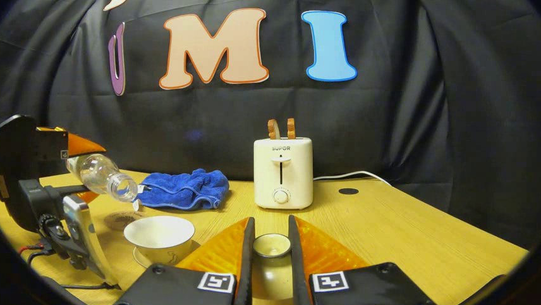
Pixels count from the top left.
- What is the distance between the camera and pixel 387,256?
- 213mm
- Pixel 161,78 closer than pixel 171,260? Reply YES or NO.
- NO
- Hey, which is nearer the camera, pixel 327,128 or pixel 167,219?
- pixel 167,219
- i need the depth for pixel 250,15
- 561mm
- In this picture, how far from the camera is pixel 167,42?
- 576mm
- Q: distance between pixel 250,15 and pixel 161,78?
- 408mm
- Roughly how far is pixel 327,128 from pixel 167,42 in the actual scene?
- 665mm
